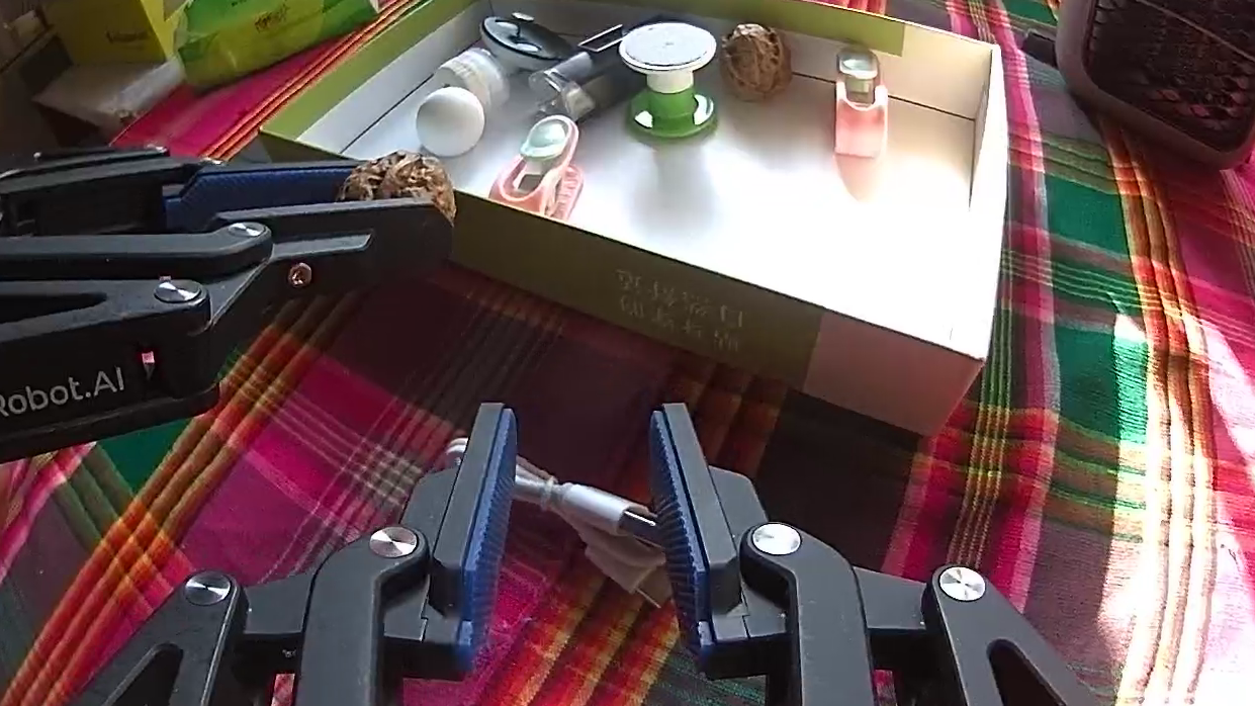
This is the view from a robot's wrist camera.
Would the white egg-shaped ball at <448, 118> go between two walls 4 cm apart? True or false? -> True.
Can you tell me which is farther away, the white egg-shaped ball at <448, 118> or the box at <745, 247>? -> The white egg-shaped ball.
What's the spatial distance between the white egg-shaped ball at <448, 118> and the box at <745, 247>? -> 11.6 cm.
